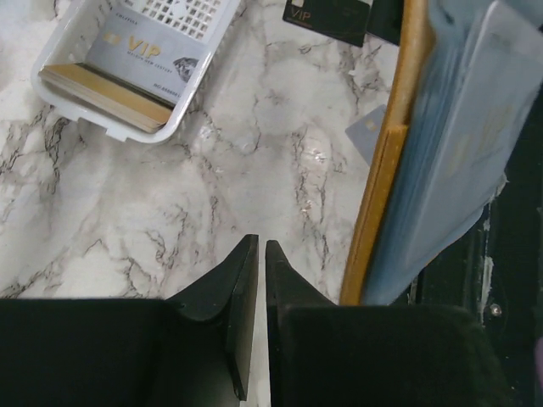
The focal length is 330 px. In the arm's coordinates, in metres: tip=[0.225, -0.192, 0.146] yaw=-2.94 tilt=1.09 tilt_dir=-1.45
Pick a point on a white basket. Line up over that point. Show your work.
White basket: at (206, 21)
Spot straight below the gripper: (241, 262)
Gap right in the picture: about -0.037 m
Gap up in the picture: about 0.218 m
Picture right, in the arm's axes = (cos(yaw), sin(yaw)) = (cos(-2.94), sin(-2.94)) = (-0.980, -0.200)
Picture up, in the arm's axes = (-sin(yaw), cos(yaw)) = (0.200, -0.980)
Move = gap right * picture right + gap up * picture up = -0.037 * (-0.980, -0.200) + 0.218 * (0.200, -0.980) = (0.080, -0.206) m
New position = tip + move = (0.225, -0.192) + (0.080, -0.206) = (0.305, -0.398) m
Distance to move = sqrt(0.080^2 + (-0.206)^2) = 0.221 m
Lined up already (within 0.02 m)? 0.221 >= 0.02, so no
